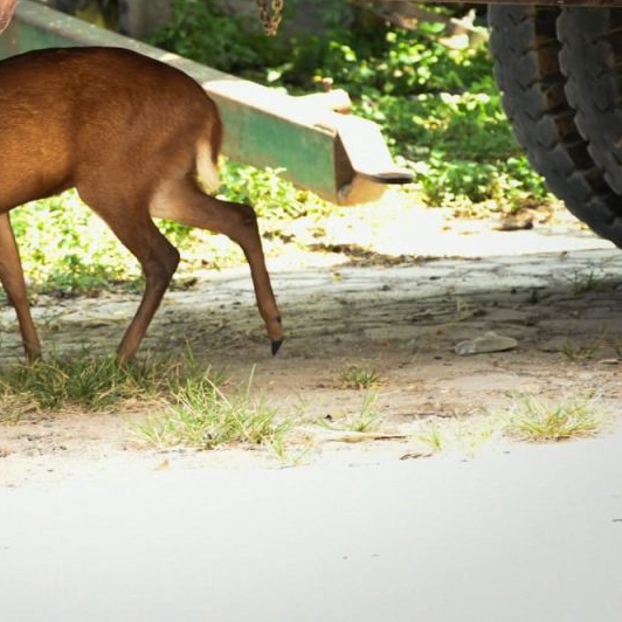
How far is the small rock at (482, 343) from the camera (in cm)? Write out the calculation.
Edges: (454, 348), (518, 341)
Actual span ≈ 20.1 cm
Span in the image = √((518 − 454)² + (348 − 341)²) = 64 px
Focal length ≈ 3570 px
Distance = focal length × actual span ÷ span in the image = 3570 × 20.1 ÷ 64 = 1121.2 cm
